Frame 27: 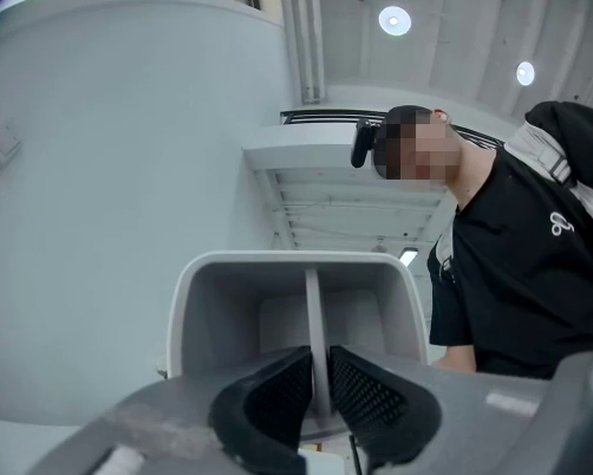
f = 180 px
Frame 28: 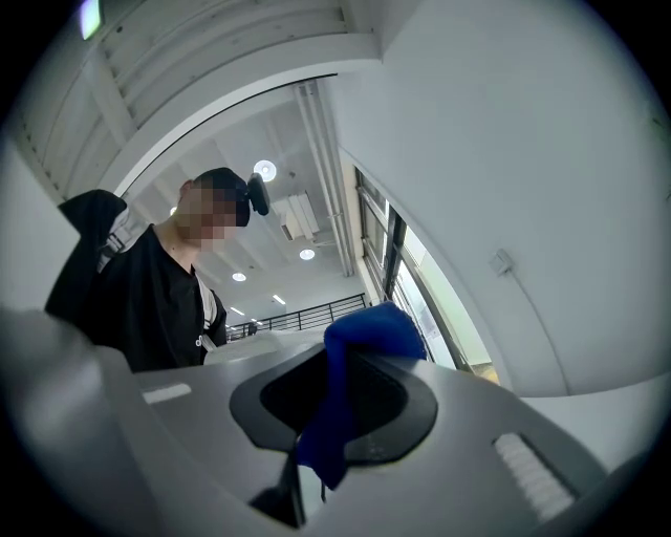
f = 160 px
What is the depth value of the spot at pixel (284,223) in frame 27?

The spot at pixel (284,223) in frame 27 sits about 2.09 meters away.

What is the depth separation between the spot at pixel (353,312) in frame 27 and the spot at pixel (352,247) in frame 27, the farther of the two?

About 2.33 meters.

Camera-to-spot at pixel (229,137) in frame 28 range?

Maybe 2.55 meters.

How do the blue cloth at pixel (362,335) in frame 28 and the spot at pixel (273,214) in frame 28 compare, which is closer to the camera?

the blue cloth at pixel (362,335) in frame 28

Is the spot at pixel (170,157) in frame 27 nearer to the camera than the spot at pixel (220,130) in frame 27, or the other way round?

The spot at pixel (170,157) in frame 27 sits closer.

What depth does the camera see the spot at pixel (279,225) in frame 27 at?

Roughly 2.05 meters from the viewpoint.

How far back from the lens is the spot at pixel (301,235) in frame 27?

The spot at pixel (301,235) in frame 27 sits about 2.46 meters away.

